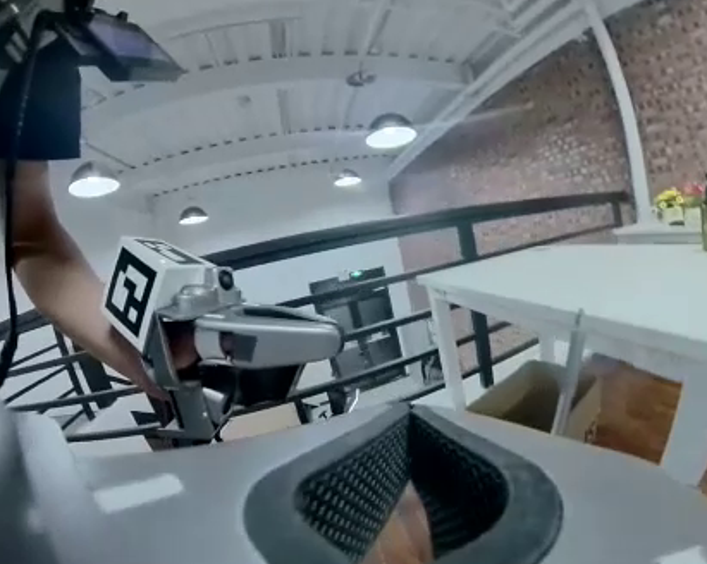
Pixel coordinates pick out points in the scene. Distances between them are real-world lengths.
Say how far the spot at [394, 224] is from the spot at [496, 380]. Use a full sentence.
In the real scene, the spot at [394, 224] and the spot at [496, 380] are separated by 0.88 m, point to point.
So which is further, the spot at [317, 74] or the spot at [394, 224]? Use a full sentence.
In terms of distance to the camera, between the spot at [317, 74] and the spot at [394, 224] the larger belongs to the spot at [317, 74].
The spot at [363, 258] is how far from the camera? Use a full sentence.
From the viewpoint of this photo, the spot at [363, 258] is 6.09 m away.
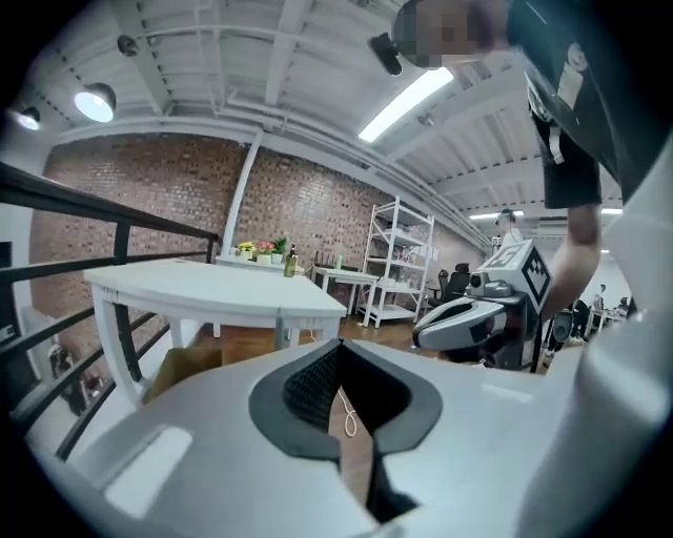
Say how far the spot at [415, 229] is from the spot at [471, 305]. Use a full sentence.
In the real scene, the spot at [415, 229] and the spot at [471, 305] are separated by 3.55 m, point to point.
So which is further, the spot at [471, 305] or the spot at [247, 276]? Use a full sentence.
In terms of distance to the camera, between the spot at [471, 305] and the spot at [247, 276] the larger belongs to the spot at [247, 276].
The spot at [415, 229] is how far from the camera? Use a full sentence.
From the viewpoint of this photo, the spot at [415, 229] is 3.24 m away.
